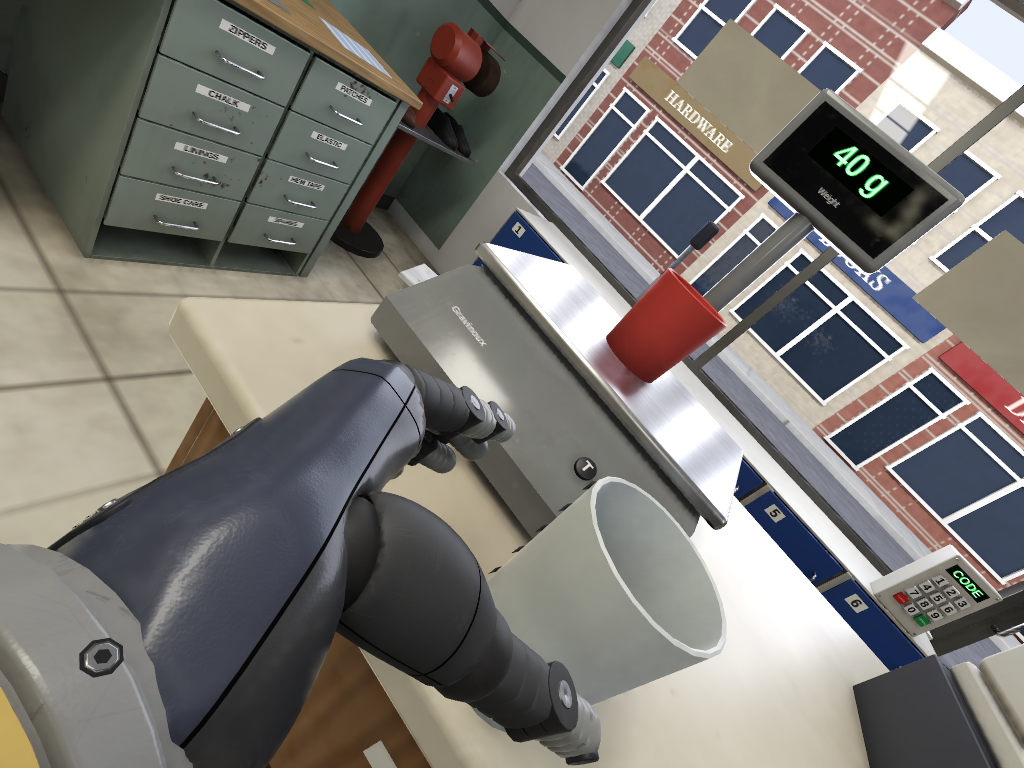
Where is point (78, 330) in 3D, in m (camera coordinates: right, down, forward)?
(-1.118, -0.138, 1.226)

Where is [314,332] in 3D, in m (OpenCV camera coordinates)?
(-0.151, -0.039, 0.363)

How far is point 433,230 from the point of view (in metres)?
2.989

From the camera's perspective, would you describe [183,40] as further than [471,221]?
No

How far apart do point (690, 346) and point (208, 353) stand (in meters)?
0.391

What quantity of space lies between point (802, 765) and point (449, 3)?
2929 millimetres

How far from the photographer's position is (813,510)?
2018 mm

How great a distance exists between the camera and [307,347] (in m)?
0.347

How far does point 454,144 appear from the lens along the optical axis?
7.741 feet

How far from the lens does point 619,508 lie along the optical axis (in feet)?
0.880

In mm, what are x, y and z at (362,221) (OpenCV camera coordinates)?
(-786, -854, 2498)

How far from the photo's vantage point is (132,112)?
1.179 meters

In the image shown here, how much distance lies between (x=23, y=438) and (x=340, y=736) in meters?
1.147

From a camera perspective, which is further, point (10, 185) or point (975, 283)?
point (975, 283)

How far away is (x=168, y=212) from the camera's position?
4.664 feet

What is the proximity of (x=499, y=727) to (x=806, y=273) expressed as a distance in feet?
7.889

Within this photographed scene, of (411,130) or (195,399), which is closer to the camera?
(195,399)

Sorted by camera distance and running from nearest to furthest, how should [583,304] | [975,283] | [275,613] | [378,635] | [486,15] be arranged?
1. [275,613]
2. [378,635]
3. [583,304]
4. [975,283]
5. [486,15]

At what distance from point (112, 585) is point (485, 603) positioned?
70mm

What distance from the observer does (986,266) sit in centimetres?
186.8

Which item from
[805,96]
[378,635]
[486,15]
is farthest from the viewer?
[486,15]

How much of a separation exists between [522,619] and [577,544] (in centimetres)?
4.8

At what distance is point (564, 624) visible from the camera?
208 millimetres
